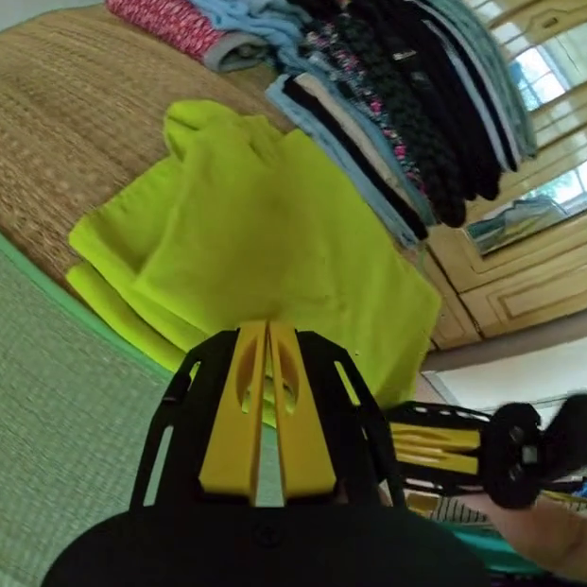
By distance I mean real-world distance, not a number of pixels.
The straight-line distance between the spot at pixel (290,474) and the spot at pixel (345,520) is 2.0 cm.
The depth of the spot at pixel (345,520) is 4.3 cm.
Weighing the spot at pixel (230,481) against the spot at pixel (328,417) for camera distance, the nearer is the spot at pixel (230,481).
The camera is separated from the spot at pixel (321,490) by 5.5 cm.
Of the spot at pixel (290,474) and the spot at pixel (198,536), the more remote from the camera is the spot at pixel (290,474).
The distance from the camera to the spot at pixel (307,435) is 7.0 cm.
